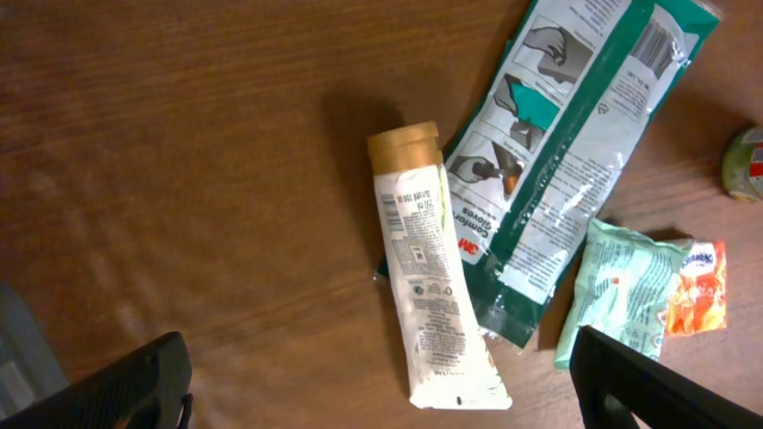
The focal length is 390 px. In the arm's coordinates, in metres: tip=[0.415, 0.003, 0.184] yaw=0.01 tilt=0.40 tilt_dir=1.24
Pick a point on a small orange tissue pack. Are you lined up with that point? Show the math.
Small orange tissue pack: at (698, 305)
Going straight down, the gripper lands at: (343, 240)
Gap right in the image ≈ 0.288 m
Gap up in the image ≈ -0.055 m
Image right, in the arm's axes = (cos(yaw), sin(yaw)) = (cos(0.01), sin(0.01)) = (1.000, 0.010)
Image up, in the arm's axes = (-sin(yaw), cos(yaw)) = (-0.010, 1.000)
Move = gap right * image right + gap up * image up = 0.288 * (1.000, 0.010) + (-0.055) * (-0.010, 1.000) = (0.289, -0.052) m
Target = tip + move = (0.415, 0.003) + (0.289, -0.052) = (0.704, -0.049) m
Distance to move = sqrt(0.289^2 + (-0.052)^2) = 0.294 m
Lined up (within 0.02 m)? 0.294 >= 0.02, so no
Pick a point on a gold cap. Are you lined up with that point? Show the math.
Gold cap: at (403, 150)
Going straight down, the gripper lands at: (343, 240)
Gap right in the image ≈ 0.035 m
Gap up in the image ≈ 0.062 m
Image right, in the arm's axes = (cos(yaw), sin(yaw)) = (cos(0.01), sin(0.01)) = (1.000, 0.010)
Image up, in the arm's axes = (-sin(yaw), cos(yaw)) = (-0.010, 1.000)
Move = gap right * image right + gap up * image up = 0.035 * (1.000, 0.010) + 0.062 * (-0.010, 1.000) = (0.034, 0.062) m
Target = tip + move = (0.415, 0.003) + (0.034, 0.062) = (0.449, 0.065) m
Distance to move = sqrt(0.034^2 + 0.062^2) = 0.071 m
Lined up (within 0.02 m)? 0.071 >= 0.02, so no
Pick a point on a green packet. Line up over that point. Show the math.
Green packet: at (626, 281)
Going straight down, the gripper lands at: (343, 240)
Gap right in the image ≈ 0.213 m
Gap up in the image ≈ -0.030 m
Image right, in the arm's axes = (cos(yaw), sin(yaw)) = (cos(0.01), sin(0.01)) = (1.000, 0.010)
Image up, in the arm's axes = (-sin(yaw), cos(yaw)) = (-0.010, 1.000)
Move = gap right * image right + gap up * image up = 0.213 * (1.000, 0.010) + (-0.030) * (-0.010, 1.000) = (0.213, -0.028) m
Target = tip + move = (0.415, 0.003) + (0.213, -0.028) = (0.628, -0.025) m
Distance to move = sqrt(0.213^2 + (-0.028)^2) = 0.215 m
Already lined up (within 0.02 m)? 0.215 >= 0.02, so no
